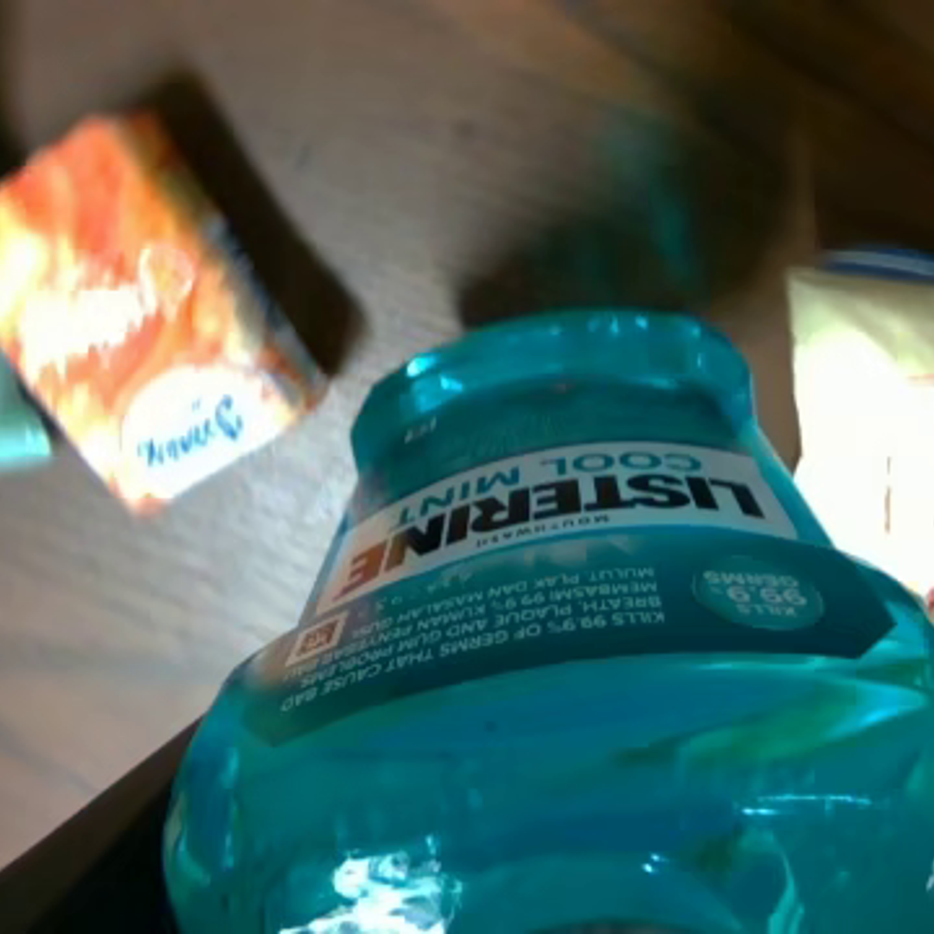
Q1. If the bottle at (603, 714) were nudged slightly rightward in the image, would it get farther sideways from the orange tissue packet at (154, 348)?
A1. yes

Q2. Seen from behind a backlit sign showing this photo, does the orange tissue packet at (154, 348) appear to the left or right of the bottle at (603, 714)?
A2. right

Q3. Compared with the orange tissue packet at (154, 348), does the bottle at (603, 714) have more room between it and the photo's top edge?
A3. yes

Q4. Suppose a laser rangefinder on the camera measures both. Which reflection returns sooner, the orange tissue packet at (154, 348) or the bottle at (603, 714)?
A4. the bottle

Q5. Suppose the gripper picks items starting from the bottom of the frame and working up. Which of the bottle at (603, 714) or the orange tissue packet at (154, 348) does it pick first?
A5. the bottle

